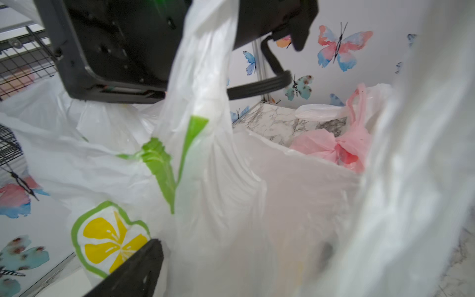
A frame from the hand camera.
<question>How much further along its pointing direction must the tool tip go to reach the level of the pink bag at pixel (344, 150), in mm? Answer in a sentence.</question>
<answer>In the pointing direction, the distance still to close between the jaws and the pink bag at pixel (344, 150) is 167 mm.</answer>
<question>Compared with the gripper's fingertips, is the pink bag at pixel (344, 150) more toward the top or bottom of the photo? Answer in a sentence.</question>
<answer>The pink bag at pixel (344, 150) is nearer the top of the photo than the gripper's fingertips.</answer>
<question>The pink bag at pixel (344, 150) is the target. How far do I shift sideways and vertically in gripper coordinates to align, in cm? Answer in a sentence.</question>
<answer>The in-plane displacement from the gripper axis to the pink bag at pixel (344, 150) amounts to 16.0 cm right and 2.6 cm down.</answer>
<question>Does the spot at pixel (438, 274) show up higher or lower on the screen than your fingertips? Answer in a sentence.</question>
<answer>The spot at pixel (438, 274) is lower in the image.</answer>
